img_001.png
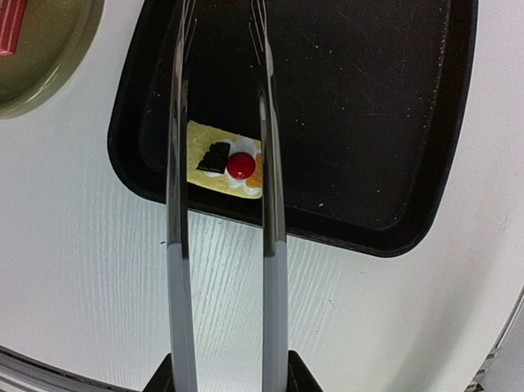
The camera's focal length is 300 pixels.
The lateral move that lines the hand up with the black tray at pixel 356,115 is 0.09 m to the right.
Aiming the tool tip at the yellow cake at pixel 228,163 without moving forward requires 0.00 m to the left and 0.04 m up.
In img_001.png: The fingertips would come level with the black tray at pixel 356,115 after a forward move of 0.15 m.
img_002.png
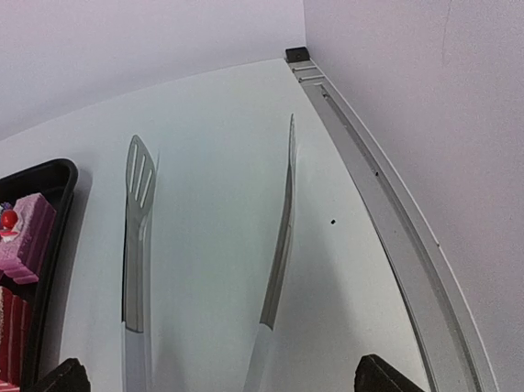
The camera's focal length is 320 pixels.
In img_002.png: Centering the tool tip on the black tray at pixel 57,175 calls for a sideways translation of 0.15 m to the left.
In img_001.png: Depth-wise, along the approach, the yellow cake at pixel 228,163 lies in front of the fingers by 0.09 m.
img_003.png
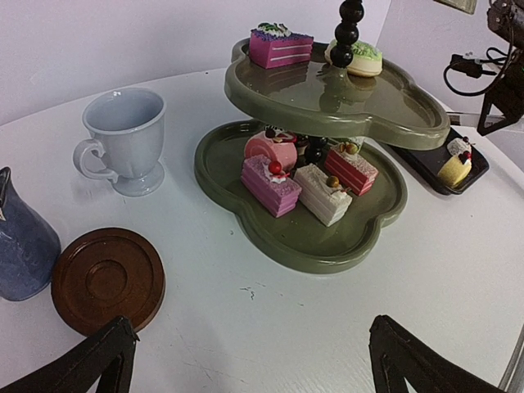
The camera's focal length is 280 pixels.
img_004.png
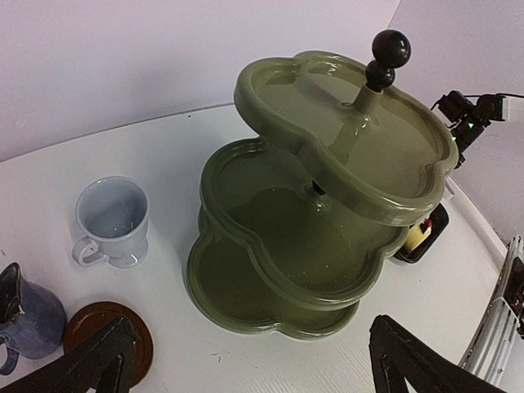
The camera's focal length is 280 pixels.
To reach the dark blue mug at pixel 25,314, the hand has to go left.
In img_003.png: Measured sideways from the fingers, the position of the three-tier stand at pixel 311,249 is 0.06 m to the right.
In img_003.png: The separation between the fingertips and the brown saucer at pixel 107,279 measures 0.18 m.
